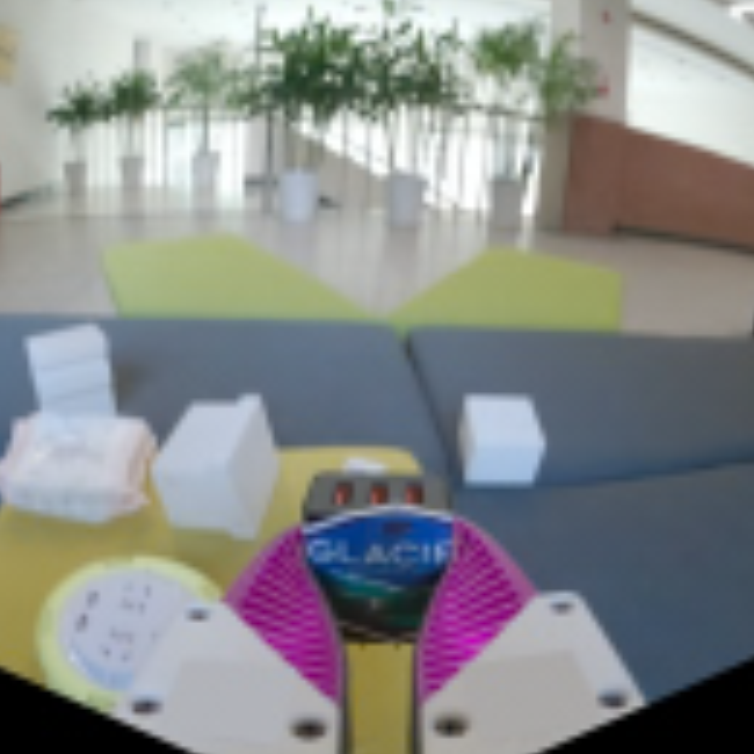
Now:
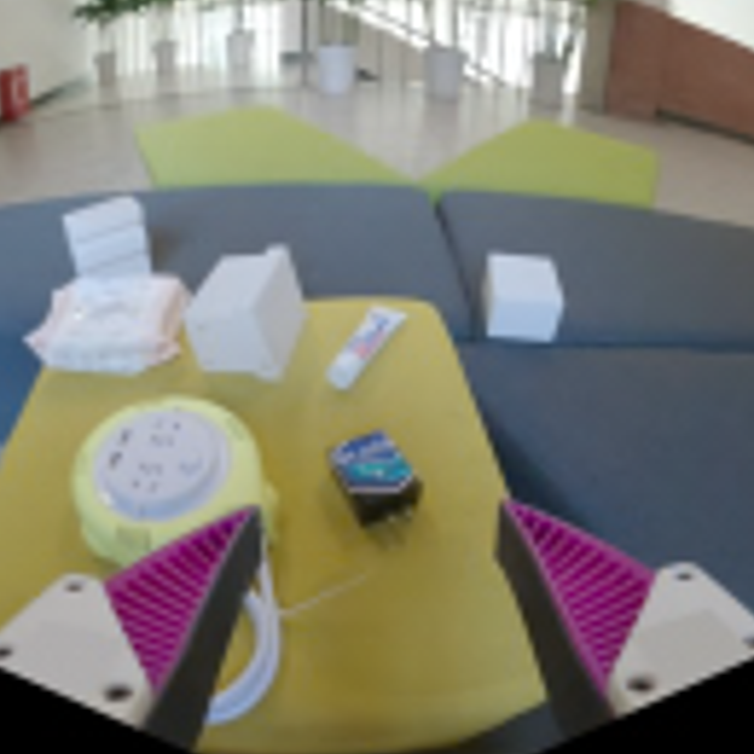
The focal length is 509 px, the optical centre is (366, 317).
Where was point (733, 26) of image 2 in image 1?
[688, 128]
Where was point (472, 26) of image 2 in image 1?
[432, 150]
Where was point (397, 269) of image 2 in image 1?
[368, 413]
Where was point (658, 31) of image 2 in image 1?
[615, 144]
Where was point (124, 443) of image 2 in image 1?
[92, 605]
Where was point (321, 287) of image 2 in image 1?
[292, 434]
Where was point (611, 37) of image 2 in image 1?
[570, 154]
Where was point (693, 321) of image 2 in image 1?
[672, 445]
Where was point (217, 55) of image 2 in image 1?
[182, 175]
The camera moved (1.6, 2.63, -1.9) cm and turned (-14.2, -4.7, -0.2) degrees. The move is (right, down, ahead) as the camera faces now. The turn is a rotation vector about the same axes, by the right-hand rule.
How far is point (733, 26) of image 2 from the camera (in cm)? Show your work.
In image 1: (688, 128)
Lens distortion: too large to triangulate
Depth ~ 447.7 cm
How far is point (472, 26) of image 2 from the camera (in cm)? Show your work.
In image 1: (432, 150)
Lens distortion: too large to triangulate
Depth ~ 425.6 cm
